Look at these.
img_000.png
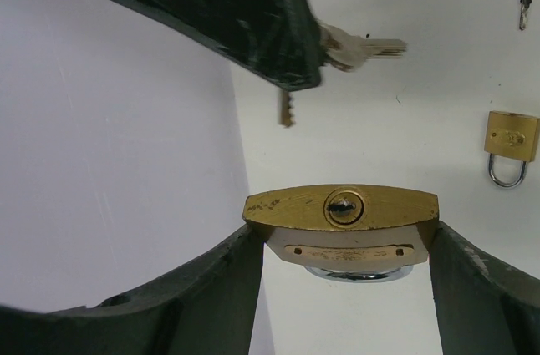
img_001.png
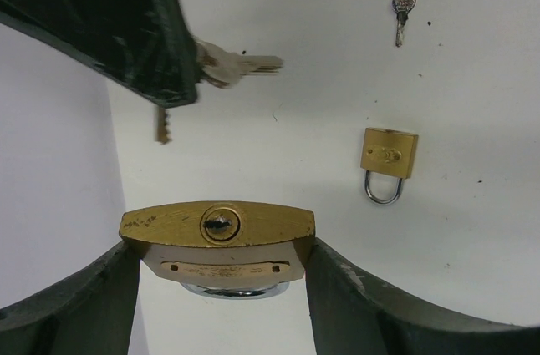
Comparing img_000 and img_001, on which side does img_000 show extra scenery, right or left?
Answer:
Left.
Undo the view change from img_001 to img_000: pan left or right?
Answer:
Right.
